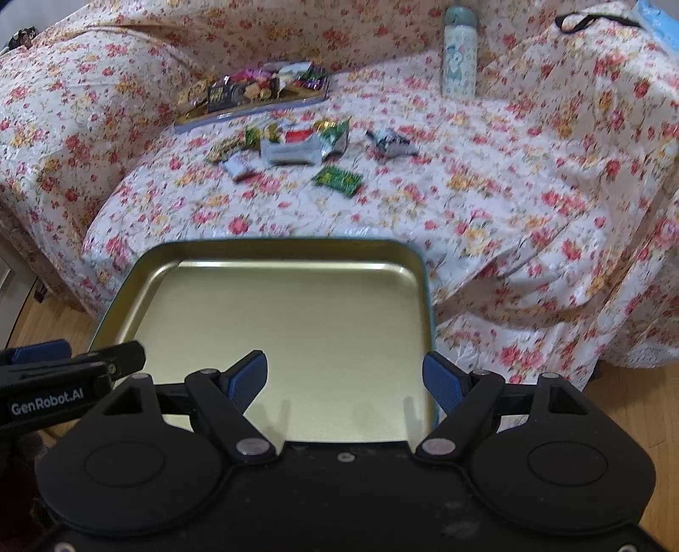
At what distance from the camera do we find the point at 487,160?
0.367 m

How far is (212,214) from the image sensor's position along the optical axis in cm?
34.7

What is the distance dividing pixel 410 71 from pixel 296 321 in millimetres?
570

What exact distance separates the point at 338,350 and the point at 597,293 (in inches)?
10.91

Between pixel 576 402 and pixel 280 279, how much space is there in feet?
0.911

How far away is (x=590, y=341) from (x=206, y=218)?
1.448 feet

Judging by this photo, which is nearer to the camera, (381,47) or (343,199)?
(343,199)

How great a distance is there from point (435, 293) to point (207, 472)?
0.268 metres

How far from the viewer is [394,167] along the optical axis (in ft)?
1.207

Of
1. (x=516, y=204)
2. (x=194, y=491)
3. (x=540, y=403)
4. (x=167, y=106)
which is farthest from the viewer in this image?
(x=167, y=106)

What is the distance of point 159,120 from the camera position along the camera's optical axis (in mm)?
520

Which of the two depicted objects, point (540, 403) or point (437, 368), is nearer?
point (540, 403)

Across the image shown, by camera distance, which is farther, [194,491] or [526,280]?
[526,280]

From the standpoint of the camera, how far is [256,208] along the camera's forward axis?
341 millimetres

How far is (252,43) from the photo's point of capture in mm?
523

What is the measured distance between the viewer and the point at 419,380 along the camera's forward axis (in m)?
0.238

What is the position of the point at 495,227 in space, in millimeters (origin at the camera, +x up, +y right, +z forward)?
(50, 145, 287)

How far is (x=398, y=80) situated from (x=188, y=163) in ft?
1.465

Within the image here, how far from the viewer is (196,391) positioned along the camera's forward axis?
0.074m

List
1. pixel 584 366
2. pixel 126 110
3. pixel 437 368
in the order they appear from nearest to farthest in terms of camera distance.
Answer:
pixel 437 368 → pixel 584 366 → pixel 126 110

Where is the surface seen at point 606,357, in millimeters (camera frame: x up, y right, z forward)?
(-119, 388, 348)

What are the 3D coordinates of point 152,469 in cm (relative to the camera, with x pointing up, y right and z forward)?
(-3.5, -3.6, 4.2)

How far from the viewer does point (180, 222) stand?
1.139ft
